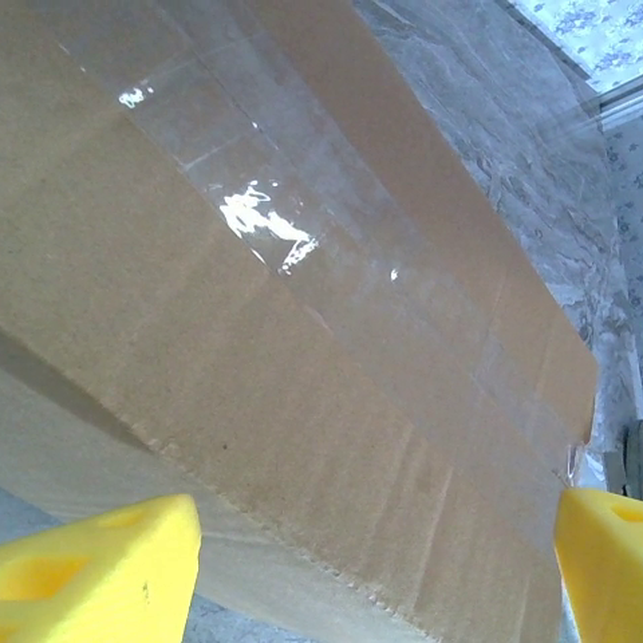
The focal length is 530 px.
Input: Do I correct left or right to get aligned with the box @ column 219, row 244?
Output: left
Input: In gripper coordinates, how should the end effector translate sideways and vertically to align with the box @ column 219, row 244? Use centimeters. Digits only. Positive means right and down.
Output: [-3.0, -4.2]
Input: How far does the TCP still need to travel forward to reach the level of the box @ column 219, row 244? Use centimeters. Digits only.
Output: 2.8
